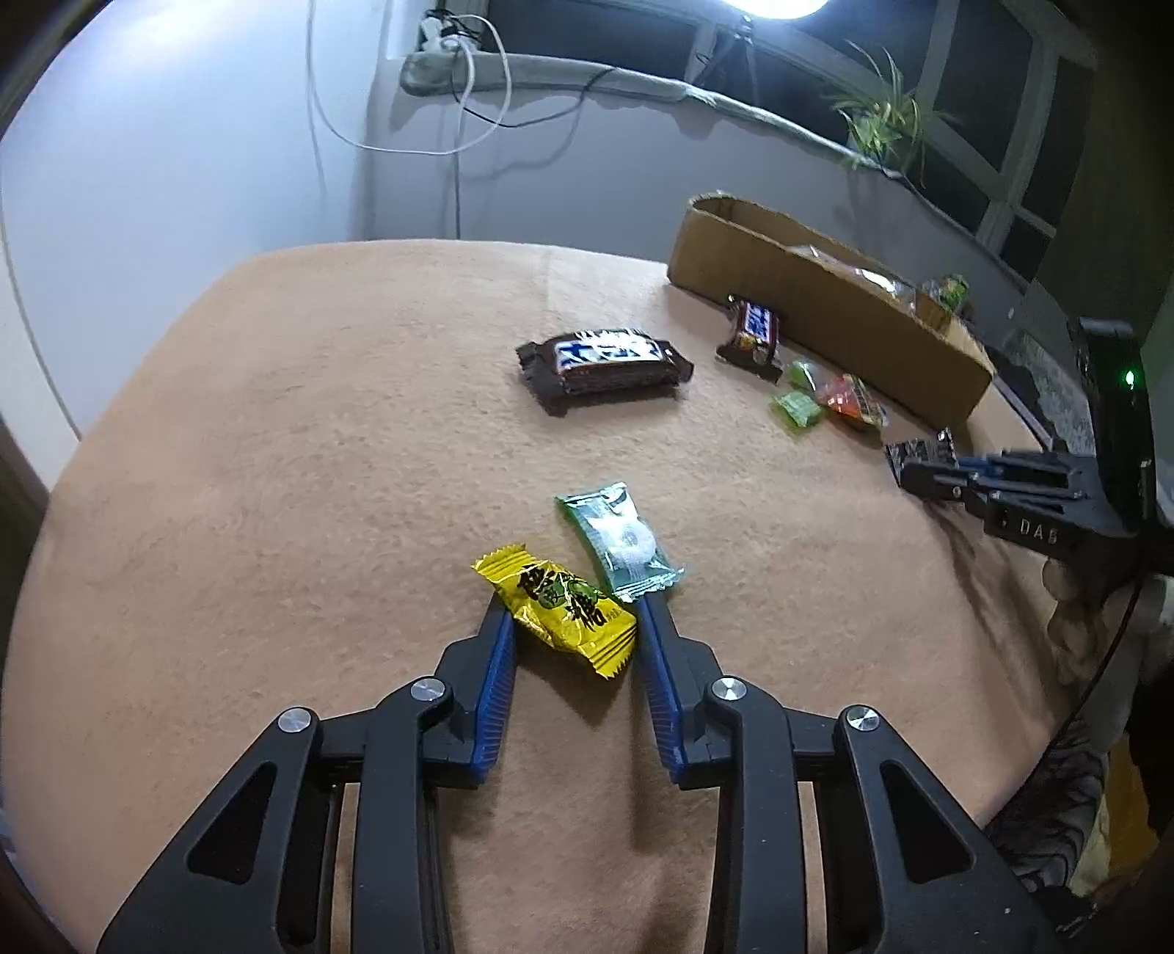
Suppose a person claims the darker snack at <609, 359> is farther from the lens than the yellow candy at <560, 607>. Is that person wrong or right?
right
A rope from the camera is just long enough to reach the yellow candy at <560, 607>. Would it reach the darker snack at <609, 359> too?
no
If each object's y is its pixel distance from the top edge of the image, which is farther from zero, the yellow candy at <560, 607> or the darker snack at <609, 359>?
the yellow candy
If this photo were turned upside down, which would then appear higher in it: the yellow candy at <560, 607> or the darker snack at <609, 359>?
the yellow candy
